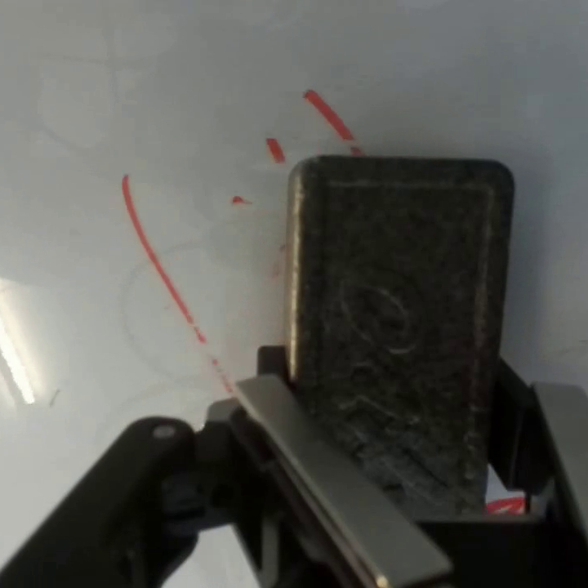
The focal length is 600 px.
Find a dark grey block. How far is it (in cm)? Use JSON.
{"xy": [398, 221], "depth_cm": 13.5}
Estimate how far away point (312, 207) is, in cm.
13.5
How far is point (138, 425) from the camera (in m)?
0.115
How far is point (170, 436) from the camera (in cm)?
11.0
